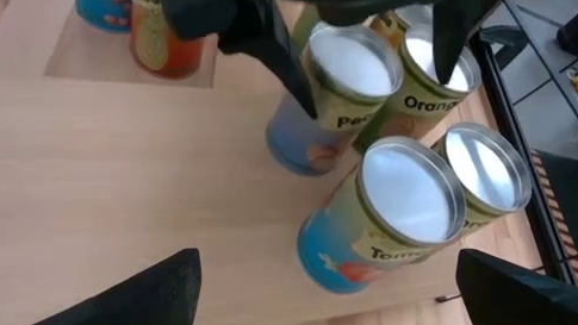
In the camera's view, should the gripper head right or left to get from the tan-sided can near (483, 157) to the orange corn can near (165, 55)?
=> left
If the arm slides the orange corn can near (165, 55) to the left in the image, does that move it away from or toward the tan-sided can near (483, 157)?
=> away from
